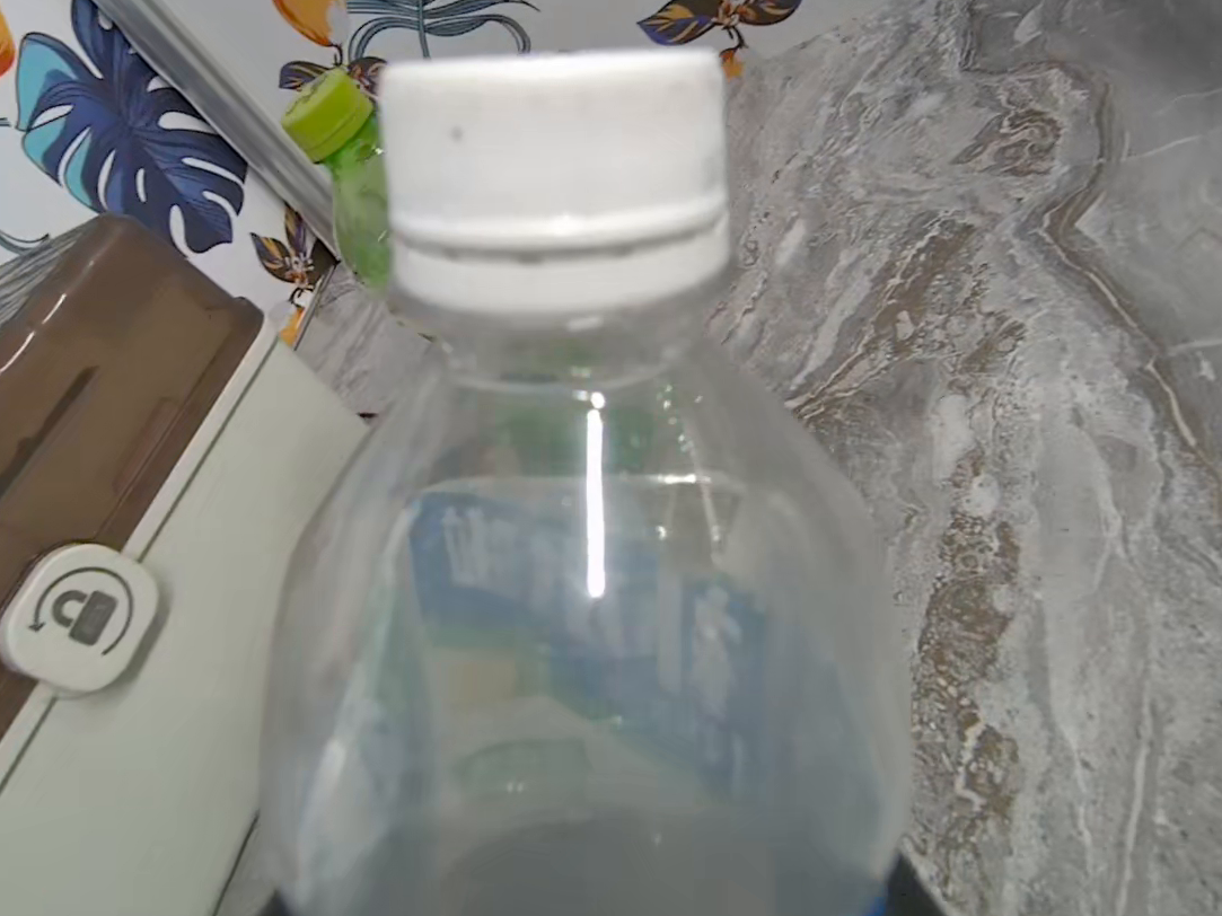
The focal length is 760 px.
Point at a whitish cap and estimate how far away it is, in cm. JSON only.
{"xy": [552, 175], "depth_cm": 6.2}
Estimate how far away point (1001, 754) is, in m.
0.239
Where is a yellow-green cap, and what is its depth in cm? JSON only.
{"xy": [327, 111], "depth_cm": 27.2}
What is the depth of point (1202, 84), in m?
0.356
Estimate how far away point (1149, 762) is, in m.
0.220
